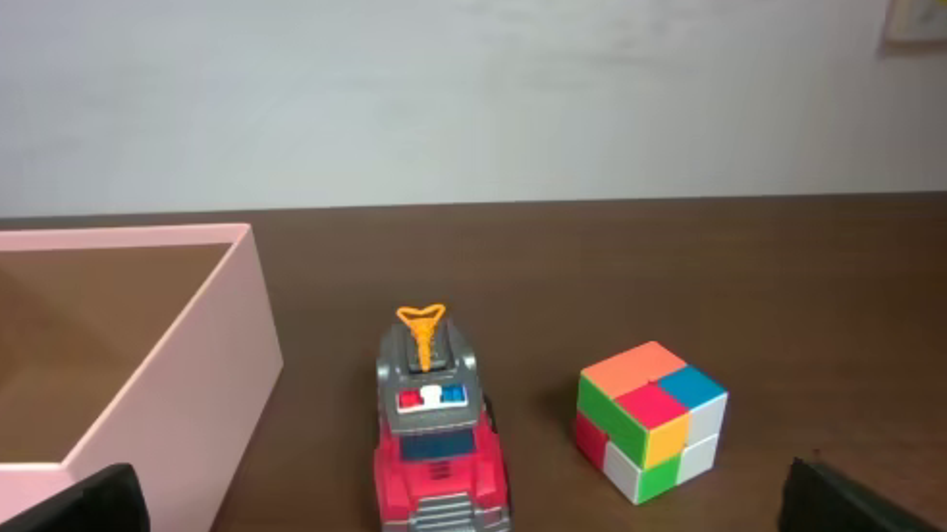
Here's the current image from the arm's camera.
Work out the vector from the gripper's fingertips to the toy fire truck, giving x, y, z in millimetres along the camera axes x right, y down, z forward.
(-2, 56, 165)
